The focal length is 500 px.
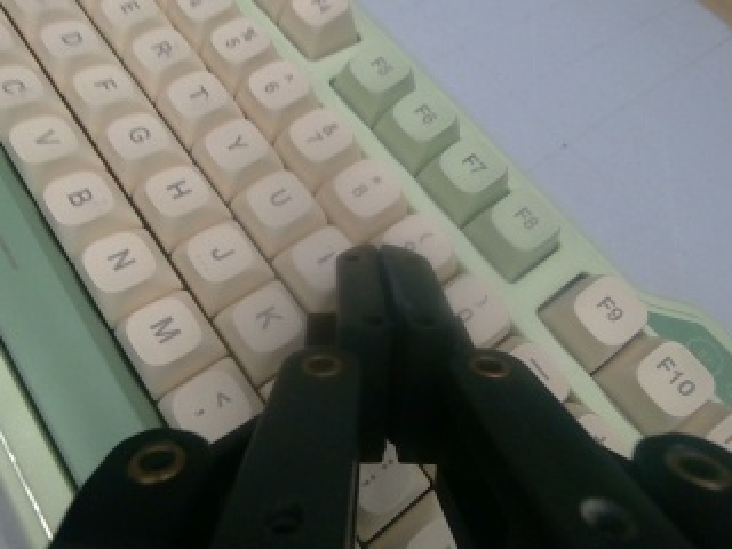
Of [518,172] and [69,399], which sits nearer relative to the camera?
[69,399]

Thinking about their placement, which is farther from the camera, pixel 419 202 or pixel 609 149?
pixel 609 149

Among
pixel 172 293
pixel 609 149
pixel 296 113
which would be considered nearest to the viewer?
pixel 172 293

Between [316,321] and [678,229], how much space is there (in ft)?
0.525

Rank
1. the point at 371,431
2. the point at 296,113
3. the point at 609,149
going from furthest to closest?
the point at 609,149
the point at 296,113
the point at 371,431

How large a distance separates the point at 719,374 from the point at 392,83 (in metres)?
0.108

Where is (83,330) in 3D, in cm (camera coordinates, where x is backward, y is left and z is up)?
(-9.6, 5.7, -1.1)

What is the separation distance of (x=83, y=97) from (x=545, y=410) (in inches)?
4.86

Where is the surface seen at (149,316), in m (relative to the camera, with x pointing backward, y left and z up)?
(-0.099, 0.044, -0.009)

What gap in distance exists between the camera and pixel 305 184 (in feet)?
0.402

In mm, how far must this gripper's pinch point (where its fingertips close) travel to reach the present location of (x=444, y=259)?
19

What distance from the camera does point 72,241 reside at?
104 mm

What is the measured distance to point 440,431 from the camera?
0.075 metres

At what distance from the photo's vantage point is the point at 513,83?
0.204m

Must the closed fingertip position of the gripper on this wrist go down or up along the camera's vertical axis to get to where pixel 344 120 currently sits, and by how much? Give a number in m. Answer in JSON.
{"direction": "up", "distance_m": 0.046}

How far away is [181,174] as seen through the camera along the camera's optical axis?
0.375 feet

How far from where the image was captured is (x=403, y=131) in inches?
5.10

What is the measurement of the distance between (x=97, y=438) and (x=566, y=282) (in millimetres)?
109

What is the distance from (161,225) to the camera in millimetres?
110

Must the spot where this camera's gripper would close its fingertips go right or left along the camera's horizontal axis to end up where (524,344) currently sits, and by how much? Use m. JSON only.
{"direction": "right", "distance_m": 0.032}

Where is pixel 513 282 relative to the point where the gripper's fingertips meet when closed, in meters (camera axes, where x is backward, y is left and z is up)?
(-0.012, -0.034, 0.004)

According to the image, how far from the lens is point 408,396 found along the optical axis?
7.6 centimetres

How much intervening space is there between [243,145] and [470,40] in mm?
134

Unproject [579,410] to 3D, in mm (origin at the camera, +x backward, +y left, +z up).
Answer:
(-101, -42, -27)

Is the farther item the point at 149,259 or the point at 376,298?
the point at 149,259

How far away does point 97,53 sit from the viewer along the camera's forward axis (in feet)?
0.411
